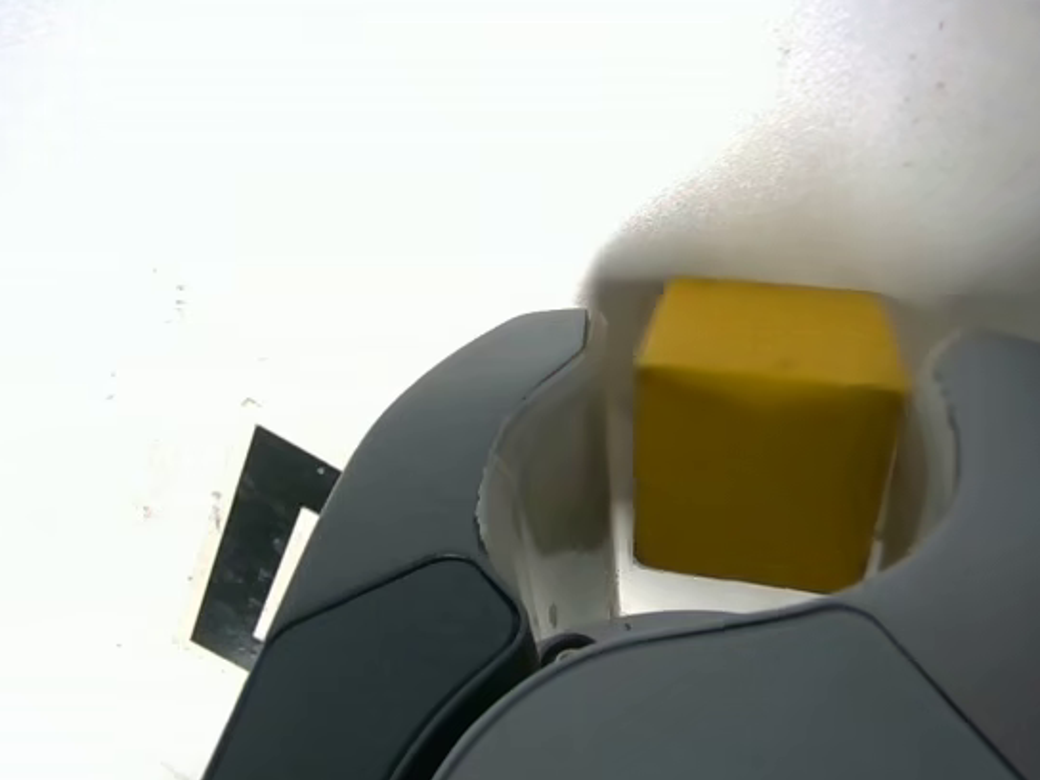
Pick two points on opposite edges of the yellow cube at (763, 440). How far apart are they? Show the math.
Actual size ~ 5.4 cm
Endpoints: (751, 582), (778, 287)
Size in pixels = sqrt((778 - 751)**2 + (582 - 287)**2) = 296 px
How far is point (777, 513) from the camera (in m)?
0.12
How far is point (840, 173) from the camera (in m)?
0.13
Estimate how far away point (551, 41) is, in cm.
13.3
